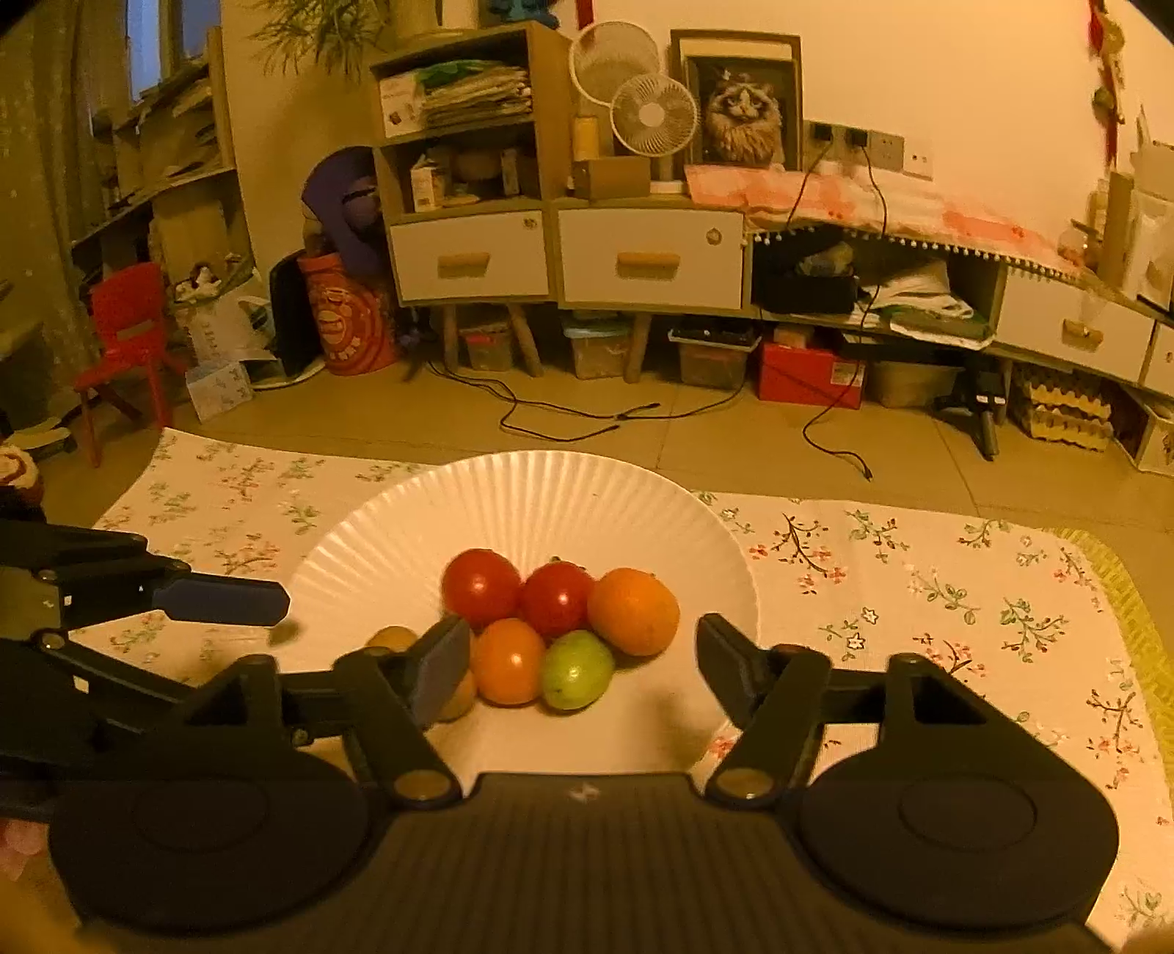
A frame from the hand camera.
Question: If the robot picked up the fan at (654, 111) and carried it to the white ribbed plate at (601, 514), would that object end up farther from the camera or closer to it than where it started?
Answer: closer

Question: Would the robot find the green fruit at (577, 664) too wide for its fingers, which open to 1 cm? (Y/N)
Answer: Y

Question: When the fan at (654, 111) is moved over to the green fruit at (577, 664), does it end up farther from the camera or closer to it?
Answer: closer

